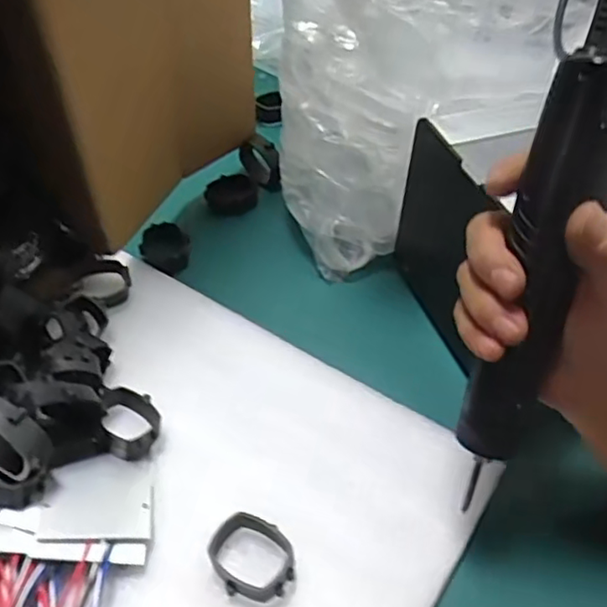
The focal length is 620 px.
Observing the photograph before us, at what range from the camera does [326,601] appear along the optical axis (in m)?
0.345

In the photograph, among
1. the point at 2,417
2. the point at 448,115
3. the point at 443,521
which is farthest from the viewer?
the point at 448,115

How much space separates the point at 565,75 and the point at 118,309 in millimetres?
353

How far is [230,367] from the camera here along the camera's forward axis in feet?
1.467

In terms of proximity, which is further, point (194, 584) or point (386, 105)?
point (386, 105)

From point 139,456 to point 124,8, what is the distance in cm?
32.8

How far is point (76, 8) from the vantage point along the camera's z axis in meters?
0.477

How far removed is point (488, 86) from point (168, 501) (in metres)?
0.351

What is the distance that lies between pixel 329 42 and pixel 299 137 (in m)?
0.085

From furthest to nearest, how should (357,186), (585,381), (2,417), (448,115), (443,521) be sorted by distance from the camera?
(357,186), (448,115), (443,521), (2,417), (585,381)

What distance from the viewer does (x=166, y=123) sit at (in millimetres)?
541

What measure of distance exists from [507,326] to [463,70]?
228mm

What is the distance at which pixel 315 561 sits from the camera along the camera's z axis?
36.1cm

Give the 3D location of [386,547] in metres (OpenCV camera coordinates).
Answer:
(0.049, 0.145, 0.365)

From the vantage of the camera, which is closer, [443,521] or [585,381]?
[585,381]

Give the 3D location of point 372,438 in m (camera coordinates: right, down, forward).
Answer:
(0.046, 0.089, 0.409)

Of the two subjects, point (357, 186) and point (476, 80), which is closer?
point (476, 80)

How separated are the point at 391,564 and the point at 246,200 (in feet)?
1.147

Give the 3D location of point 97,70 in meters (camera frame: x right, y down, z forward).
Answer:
(-0.172, -0.195, 0.516)

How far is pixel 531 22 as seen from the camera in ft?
1.700

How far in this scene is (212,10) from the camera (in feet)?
1.867

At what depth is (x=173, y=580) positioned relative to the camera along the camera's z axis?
1.150 feet

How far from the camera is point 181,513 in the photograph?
38.2 cm
